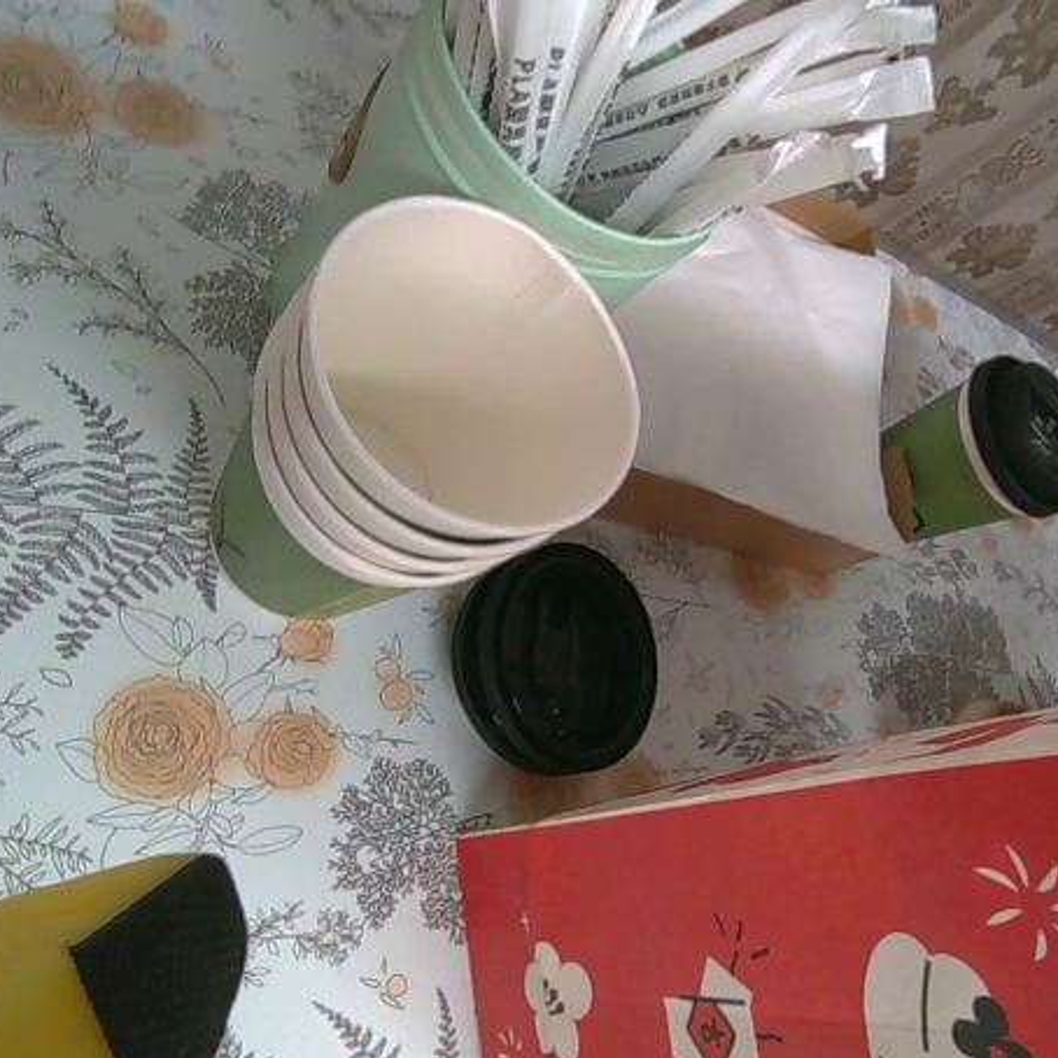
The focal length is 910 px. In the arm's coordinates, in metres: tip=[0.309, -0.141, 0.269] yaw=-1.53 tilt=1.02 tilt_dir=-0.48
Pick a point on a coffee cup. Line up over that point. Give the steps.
Coffee cup: pixel (986, 446)
Going straight down, the gripper lands at: (168, 917)
Error right in the image ≈ 0.311 m
Error up in the image ≈ 0.217 m
Image right, in the arm's axes = (cos(yaw), sin(yaw)) = (cos(-1.53), sin(-1.53)) = (0.041, -0.999)
Image up, in the arm's axes = (-sin(yaw), cos(yaw)) = (0.999, 0.041)
Move = error right * image right + error up * image up = 0.311 * (0.041, -0.999) + 0.217 * (0.999, 0.041) = (0.230, -0.302) m
Goal = tip + move = (0.309, -0.141) + (0.230, -0.302) = (0.539, -0.443) m
Length of the move = sqrt(0.230^2 + (-0.302)^2) = 0.380 m
Lined up before the move (within 0.02 m)? 0.380 >= 0.02, so no
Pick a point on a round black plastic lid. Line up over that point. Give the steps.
Round black plastic lid: pixel (555, 660)
Going straight down, the gripper lands at: (168, 917)
Error right in the image ≈ 0.120 m
Error up in the image ≈ 0.096 m
Image right, in the arm's axes = (cos(yaw), sin(yaw)) = (cos(-1.53), sin(-1.53)) = (0.041, -0.999)
Image up, in the arm's axes = (-sin(yaw), cos(yaw)) = (0.999, 0.041)
Move = error right * image right + error up * image up = 0.120 * (0.041, -0.999) + 0.096 * (0.999, 0.041) = (0.101, -0.116) m
Goal = tip + move = (0.309, -0.141) + (0.101, -0.116) = (0.410, -0.257) m
Length of the move = sqrt(0.101^2 + (-0.116)^2) = 0.154 m
Lined up before the move (within 0.02 m)? 0.154 >= 0.02, so no
